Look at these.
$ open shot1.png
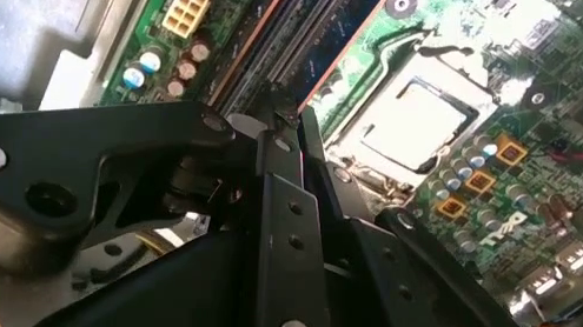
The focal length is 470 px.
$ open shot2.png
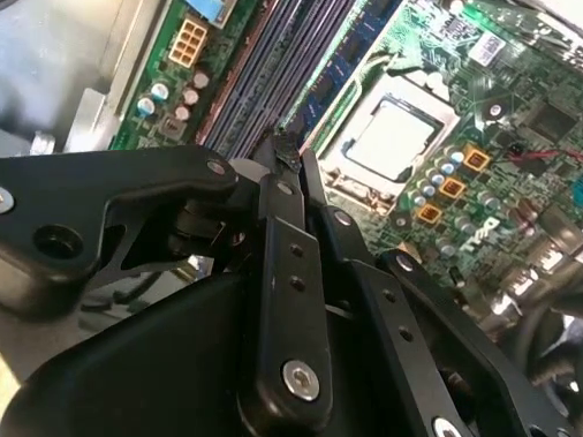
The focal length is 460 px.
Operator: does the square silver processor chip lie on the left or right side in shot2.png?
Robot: right
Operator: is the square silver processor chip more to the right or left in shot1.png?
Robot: right
